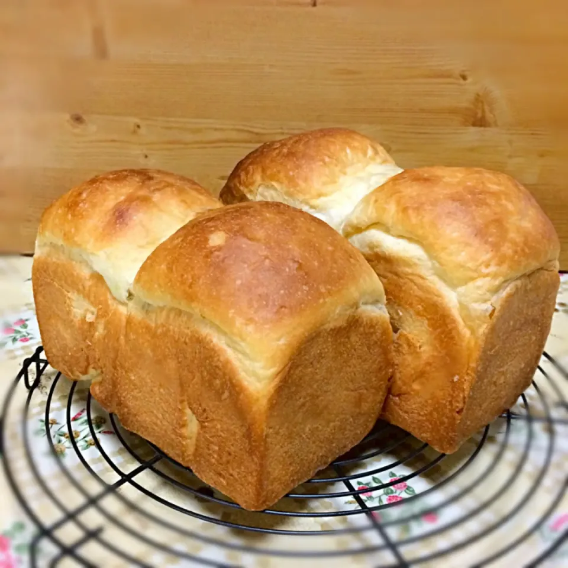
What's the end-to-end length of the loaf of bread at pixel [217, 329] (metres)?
Somewhere around 0.170 m.
